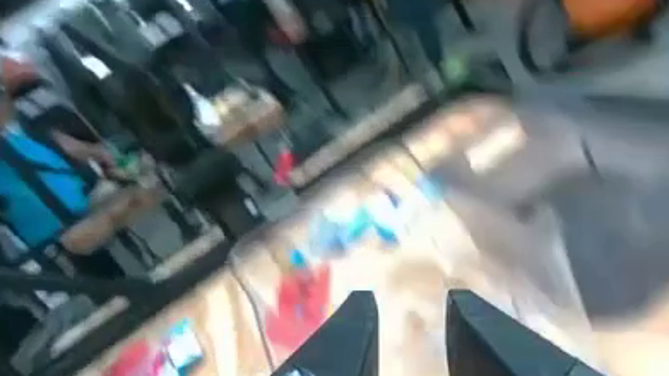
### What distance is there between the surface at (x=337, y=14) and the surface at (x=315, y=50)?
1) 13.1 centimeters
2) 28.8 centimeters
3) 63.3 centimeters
2

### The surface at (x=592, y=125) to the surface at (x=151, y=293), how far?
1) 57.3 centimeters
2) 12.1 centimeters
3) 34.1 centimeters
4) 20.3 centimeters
1

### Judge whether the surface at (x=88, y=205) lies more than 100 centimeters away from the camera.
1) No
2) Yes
2

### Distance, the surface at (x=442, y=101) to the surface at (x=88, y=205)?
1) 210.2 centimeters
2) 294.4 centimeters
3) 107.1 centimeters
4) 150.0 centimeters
4

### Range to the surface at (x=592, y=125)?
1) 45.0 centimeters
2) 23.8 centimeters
1

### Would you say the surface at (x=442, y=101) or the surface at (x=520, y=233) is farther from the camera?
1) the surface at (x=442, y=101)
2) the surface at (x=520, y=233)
1

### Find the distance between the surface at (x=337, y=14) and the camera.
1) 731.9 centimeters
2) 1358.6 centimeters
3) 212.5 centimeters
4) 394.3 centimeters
4

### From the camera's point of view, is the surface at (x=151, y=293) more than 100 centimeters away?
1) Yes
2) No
2

